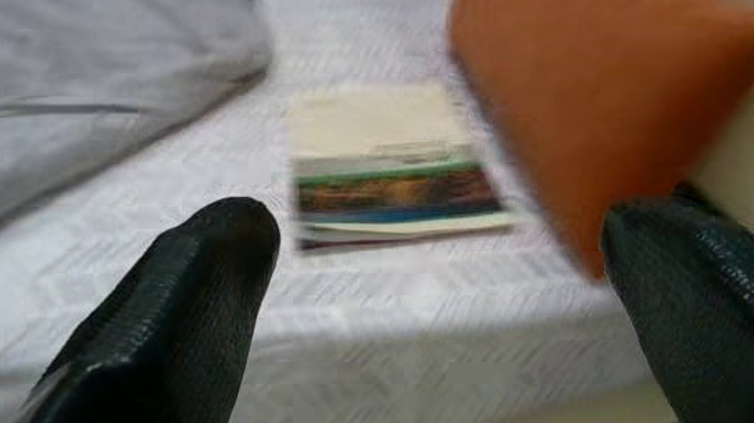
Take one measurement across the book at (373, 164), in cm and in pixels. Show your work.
Real size ≈ 19.7 cm
Opposite edges: (294, 172), (475, 156)
Size in the image = sqrt((475 - 294)^2 + (172 - 156)^2) = 182 px
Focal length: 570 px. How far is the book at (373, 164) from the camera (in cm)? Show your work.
Distance from the camera = focal length * real size / size in the image = 570 * 19.7 / 182 = 61.7 cm
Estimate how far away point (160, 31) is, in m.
0.803
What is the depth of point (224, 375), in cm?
7.8
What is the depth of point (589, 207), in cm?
48.1
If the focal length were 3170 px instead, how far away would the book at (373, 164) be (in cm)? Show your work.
Distance from the camera = focal length * real size / size in the image = 3170 * 19.7 / 182 = 343.1 cm
